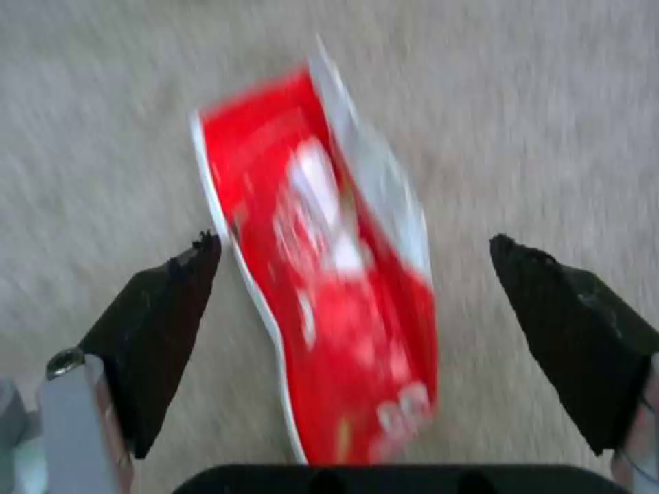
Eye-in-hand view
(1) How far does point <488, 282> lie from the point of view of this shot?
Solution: 17 cm
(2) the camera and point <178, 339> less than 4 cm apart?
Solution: No
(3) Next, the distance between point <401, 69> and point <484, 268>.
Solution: 11 cm
